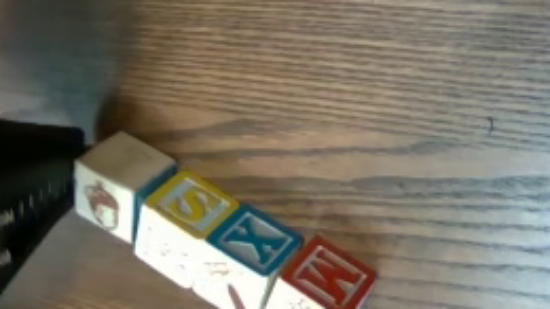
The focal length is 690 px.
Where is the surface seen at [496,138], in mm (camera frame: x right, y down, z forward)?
(68, -5, 211)

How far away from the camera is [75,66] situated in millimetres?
300

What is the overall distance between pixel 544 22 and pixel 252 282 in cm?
13.5

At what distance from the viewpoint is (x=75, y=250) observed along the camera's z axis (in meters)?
0.369

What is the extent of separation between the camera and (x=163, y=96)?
11.01 inches

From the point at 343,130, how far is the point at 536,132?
65 millimetres

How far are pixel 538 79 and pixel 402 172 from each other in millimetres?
57

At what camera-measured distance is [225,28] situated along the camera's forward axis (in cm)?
24.8

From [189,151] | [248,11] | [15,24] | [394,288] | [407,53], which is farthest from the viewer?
[15,24]

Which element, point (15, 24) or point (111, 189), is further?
point (15, 24)

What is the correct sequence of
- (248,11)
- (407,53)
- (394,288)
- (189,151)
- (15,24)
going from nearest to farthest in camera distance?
1. (407,53)
2. (248,11)
3. (394,288)
4. (189,151)
5. (15,24)

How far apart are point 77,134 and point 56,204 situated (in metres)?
0.033

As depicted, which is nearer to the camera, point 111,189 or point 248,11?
point 248,11

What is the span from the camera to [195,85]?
26.8cm

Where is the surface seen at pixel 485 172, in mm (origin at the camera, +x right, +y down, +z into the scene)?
(67, 6, 218)

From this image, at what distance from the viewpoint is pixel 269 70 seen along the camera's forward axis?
0.808ft

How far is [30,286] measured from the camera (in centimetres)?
41.7

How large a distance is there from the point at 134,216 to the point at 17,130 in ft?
0.188

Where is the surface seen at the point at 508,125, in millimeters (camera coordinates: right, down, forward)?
(71, -8, 207)

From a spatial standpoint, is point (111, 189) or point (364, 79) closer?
point (364, 79)

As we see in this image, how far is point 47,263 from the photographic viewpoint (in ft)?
1.284

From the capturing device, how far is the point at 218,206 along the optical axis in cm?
27.3

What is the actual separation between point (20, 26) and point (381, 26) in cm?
17.0
